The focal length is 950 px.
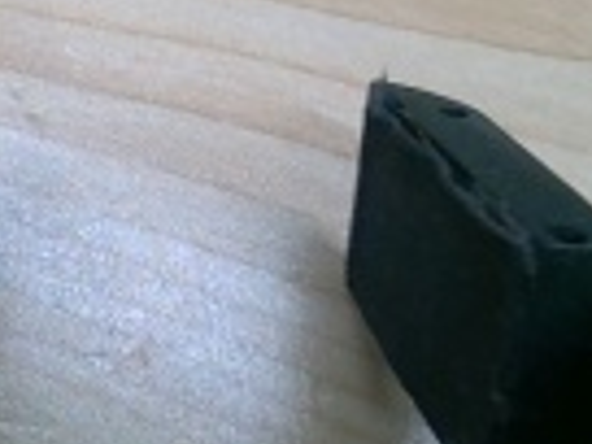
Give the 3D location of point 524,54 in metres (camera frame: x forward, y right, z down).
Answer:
(0.136, 0.030, -0.023)

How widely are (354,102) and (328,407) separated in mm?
41

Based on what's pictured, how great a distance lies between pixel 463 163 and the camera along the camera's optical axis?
0.082 m

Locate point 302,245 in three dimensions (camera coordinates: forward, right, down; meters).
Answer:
(0.115, 0.000, 0.003)

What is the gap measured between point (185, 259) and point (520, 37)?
0.192 ft

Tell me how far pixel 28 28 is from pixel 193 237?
3.7 cm

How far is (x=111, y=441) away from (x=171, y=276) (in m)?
0.020

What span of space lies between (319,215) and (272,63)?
23mm

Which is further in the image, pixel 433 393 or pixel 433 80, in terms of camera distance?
pixel 433 80

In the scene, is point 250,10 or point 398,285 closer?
point 398,285

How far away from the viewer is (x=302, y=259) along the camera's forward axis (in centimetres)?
11.4

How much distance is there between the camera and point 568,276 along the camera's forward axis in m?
0.073

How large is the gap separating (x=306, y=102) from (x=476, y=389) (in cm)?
5.5

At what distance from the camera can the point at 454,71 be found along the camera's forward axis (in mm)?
132

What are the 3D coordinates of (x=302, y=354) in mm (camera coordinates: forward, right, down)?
(109, 0, 14)

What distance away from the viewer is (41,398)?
0.327ft

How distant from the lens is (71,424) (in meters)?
0.099

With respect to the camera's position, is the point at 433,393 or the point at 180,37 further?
the point at 180,37

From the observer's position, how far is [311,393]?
0.107 meters

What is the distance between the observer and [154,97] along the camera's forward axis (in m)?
0.121

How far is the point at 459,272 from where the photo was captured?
81 millimetres
